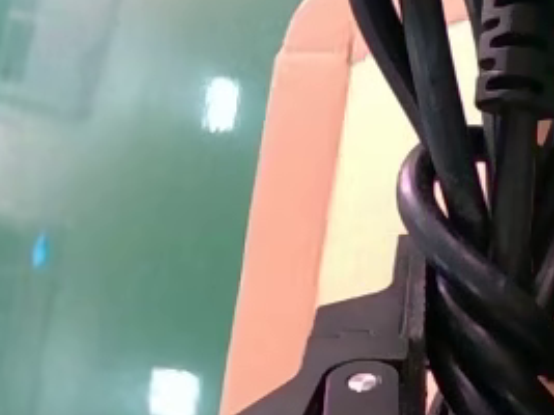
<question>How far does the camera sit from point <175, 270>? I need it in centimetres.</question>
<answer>Approx. 52.7 centimetres</answer>
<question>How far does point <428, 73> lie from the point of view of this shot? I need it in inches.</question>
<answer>Approx. 5.7 inches</answer>
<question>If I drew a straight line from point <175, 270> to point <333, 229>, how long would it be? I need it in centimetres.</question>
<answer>Approx. 13.8 centimetres</answer>
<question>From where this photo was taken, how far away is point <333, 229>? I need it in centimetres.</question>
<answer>Approx. 42.0 centimetres</answer>
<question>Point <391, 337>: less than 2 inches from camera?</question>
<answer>Nope</answer>
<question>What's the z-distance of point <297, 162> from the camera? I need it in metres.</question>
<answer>Approx. 0.436 metres</answer>
